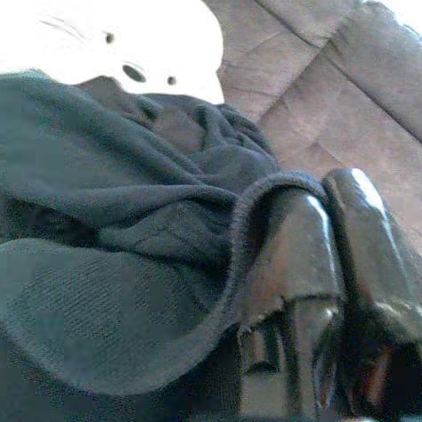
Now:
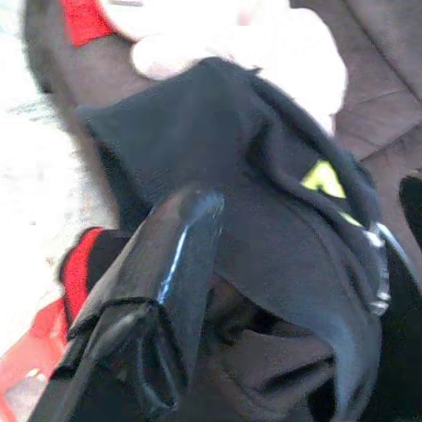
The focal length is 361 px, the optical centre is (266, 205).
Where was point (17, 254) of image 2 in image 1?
out of view
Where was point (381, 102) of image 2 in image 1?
[265, 49]
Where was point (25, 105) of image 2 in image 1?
out of view
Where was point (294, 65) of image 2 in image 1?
[153, 22]
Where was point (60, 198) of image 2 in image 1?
out of view
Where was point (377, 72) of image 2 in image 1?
[253, 17]
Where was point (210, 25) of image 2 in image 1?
out of view
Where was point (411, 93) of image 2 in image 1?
[293, 33]
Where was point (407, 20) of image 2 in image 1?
out of view
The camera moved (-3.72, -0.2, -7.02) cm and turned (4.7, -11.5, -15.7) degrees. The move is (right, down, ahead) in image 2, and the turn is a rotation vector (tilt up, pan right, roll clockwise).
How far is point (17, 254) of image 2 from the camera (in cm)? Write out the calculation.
Same point in image 1: out of view, so can't triangulate
Depth ~ 82.5 cm
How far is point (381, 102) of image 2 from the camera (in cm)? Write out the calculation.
Same point in image 1: (265, 49)
Lens distortion: small
With the camera's turn undone = (265, 49) rotated by (-4.7, 11.5, 15.7) degrees = (375, 94)
Disparity in y = 94 - 102 = -8 px, too small to triangulate
Depth ~ 95.5 cm
